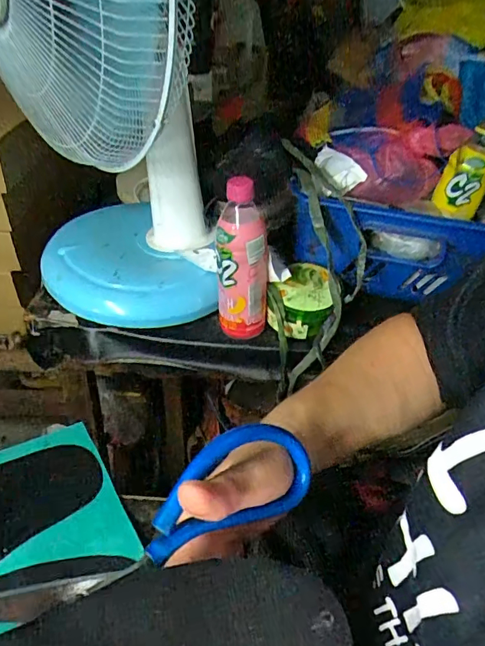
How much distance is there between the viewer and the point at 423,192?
61.0 cm

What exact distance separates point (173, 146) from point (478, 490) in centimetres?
55.1

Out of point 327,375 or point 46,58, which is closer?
point 327,375

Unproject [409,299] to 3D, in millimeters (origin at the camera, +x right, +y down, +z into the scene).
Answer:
(231, -33, 653)

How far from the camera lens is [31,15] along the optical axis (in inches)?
14.64

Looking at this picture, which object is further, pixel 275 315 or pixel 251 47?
pixel 251 47

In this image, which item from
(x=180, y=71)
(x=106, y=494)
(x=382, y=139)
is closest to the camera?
(x=106, y=494)

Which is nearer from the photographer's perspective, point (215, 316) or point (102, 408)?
point (215, 316)

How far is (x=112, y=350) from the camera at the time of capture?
63.3 cm

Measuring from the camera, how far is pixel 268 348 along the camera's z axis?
2.086 ft

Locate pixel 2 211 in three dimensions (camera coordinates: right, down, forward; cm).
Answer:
(-35.2, -16.4, 69.3)

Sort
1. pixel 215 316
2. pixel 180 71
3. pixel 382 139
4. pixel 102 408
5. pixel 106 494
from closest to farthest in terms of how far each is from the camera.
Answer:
pixel 106 494 → pixel 180 71 → pixel 382 139 → pixel 215 316 → pixel 102 408

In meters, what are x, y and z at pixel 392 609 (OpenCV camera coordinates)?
(0.090, 0.172, 0.284)

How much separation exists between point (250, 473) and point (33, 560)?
0.581 ft

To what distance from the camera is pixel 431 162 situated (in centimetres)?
59.5

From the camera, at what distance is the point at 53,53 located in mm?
412

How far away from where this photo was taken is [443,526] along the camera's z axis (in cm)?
24.0

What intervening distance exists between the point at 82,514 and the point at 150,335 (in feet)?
1.081

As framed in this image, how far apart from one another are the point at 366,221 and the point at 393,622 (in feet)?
1.444

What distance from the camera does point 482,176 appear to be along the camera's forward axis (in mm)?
584

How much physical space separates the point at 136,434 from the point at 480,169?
845 mm

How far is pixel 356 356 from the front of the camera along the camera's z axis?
373 millimetres

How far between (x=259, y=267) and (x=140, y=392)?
56.4 centimetres
